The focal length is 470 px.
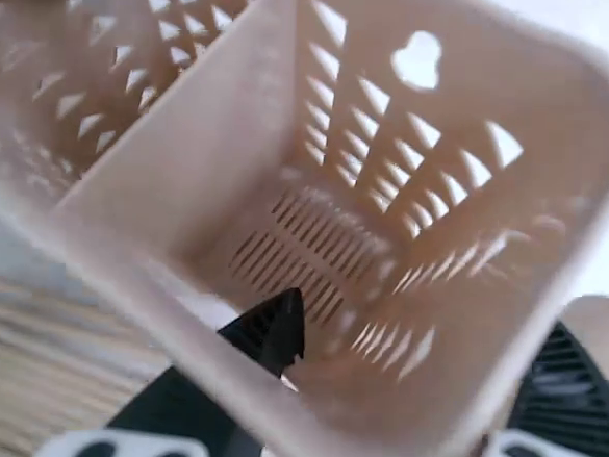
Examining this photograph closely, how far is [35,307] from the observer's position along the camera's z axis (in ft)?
0.697

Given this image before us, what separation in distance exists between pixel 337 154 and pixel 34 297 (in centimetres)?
14.8

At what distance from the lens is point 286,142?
216 millimetres

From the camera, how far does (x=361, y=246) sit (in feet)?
0.718

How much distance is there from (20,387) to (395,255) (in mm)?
173

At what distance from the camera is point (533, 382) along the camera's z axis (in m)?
0.089

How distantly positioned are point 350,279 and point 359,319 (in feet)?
0.060

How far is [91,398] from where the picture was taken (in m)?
0.206

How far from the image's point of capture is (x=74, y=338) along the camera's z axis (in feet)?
0.692

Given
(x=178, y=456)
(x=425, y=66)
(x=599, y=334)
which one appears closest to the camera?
(x=178, y=456)

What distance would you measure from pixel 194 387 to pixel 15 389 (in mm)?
154

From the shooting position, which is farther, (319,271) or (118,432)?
(319,271)

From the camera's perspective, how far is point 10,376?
0.675 feet

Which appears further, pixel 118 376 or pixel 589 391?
pixel 118 376

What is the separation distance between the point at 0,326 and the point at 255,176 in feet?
0.421

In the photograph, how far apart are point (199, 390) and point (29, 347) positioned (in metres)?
0.153

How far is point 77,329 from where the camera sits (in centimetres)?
21.2

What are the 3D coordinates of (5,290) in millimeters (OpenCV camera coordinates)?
(-131, 28, 213)

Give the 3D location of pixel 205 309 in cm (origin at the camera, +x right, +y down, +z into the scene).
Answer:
(-4.4, 3.6, 20.9)

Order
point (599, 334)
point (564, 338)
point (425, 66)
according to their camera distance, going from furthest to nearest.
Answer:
point (425, 66)
point (599, 334)
point (564, 338)

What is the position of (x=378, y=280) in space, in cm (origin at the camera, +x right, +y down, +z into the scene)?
(3.4, 2.4, 21.5)

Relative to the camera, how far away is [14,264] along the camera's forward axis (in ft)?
0.704
